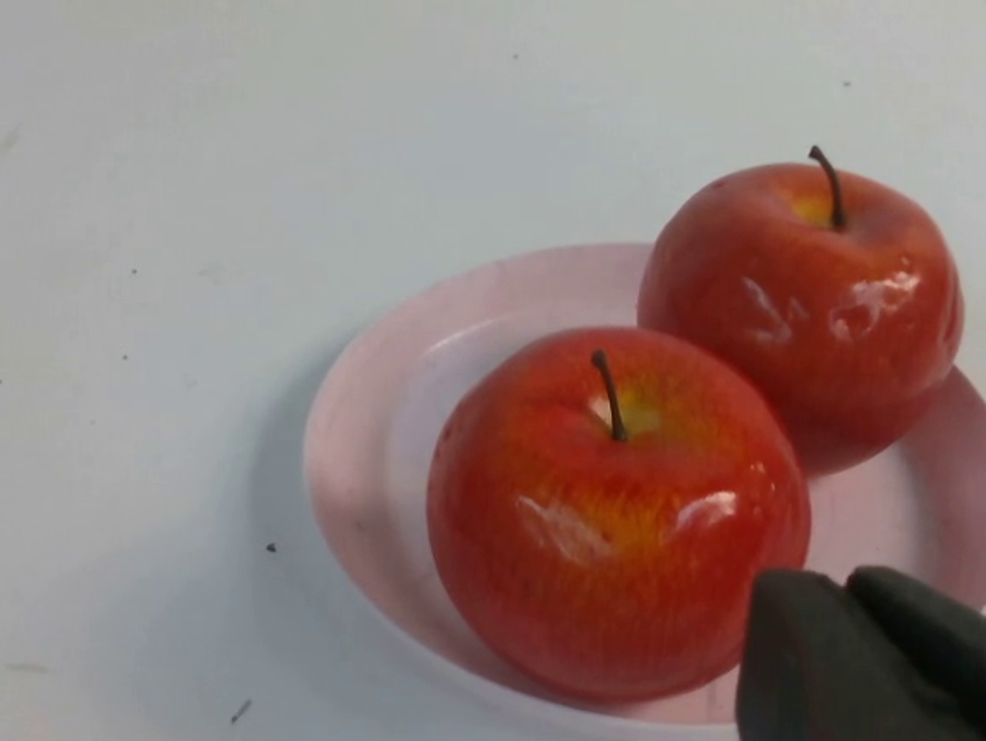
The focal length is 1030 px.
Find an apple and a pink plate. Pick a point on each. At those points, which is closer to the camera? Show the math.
Apple: pixel (617, 485), depth ≈ 18.8 cm
Pink plate: pixel (907, 511), depth ≈ 27.2 cm
Comparison: 18.8 < 27.2
Answer: apple
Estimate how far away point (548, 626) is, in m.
0.196
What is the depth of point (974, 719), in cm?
8.3
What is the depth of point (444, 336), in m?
0.329
